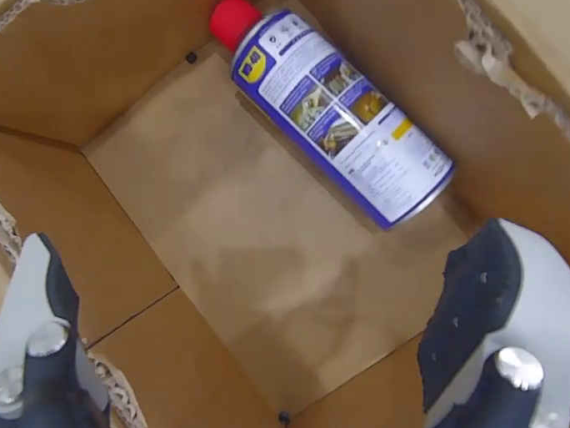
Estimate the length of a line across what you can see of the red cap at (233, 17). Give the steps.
True span: about 3.3 cm
Edge pixels: (217, 37), (247, 1)
Span in pixels = sqrt((247 - 217)^2 + (37 - 1)^2) = 47 px
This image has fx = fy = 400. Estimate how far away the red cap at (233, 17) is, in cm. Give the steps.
Depth = focal length * true span / span in pixels = 400 * 3.3 / 47 = 28.1 cm
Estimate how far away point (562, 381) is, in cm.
6.8
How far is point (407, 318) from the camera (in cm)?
31.3
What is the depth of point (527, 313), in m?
0.072
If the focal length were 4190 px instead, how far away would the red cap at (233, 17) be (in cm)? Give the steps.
Depth = focal length * true span / span in pixels = 4190 * 3.3 / 47 = 294.2 cm
